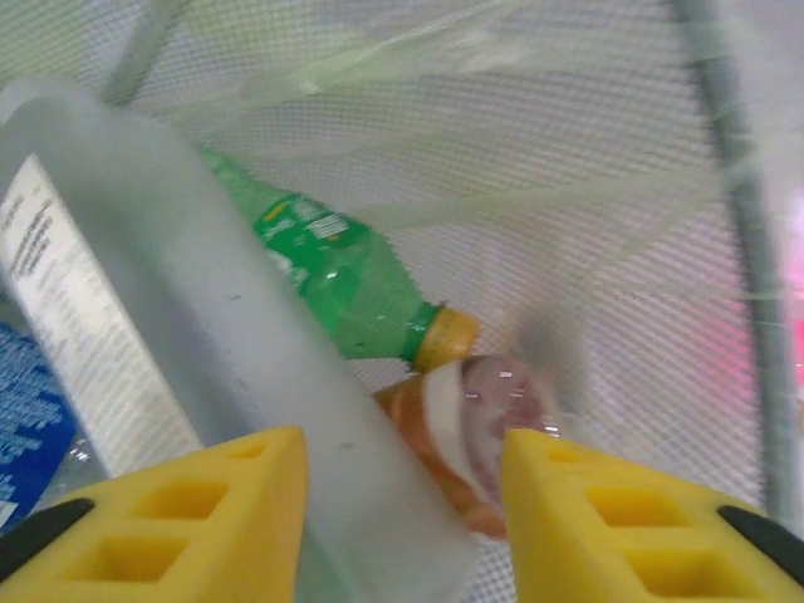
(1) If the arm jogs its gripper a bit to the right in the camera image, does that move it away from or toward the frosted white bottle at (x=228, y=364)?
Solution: away from
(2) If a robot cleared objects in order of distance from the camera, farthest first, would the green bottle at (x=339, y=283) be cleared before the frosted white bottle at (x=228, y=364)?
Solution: yes
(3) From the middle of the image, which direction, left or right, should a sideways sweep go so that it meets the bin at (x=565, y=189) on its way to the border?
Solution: right
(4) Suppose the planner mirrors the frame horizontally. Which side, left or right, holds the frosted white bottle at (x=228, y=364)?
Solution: right
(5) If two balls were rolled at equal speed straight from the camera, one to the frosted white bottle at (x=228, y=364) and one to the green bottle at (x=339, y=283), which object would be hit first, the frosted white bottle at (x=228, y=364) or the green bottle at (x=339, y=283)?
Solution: the frosted white bottle
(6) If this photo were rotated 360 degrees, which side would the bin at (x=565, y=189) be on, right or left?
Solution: right
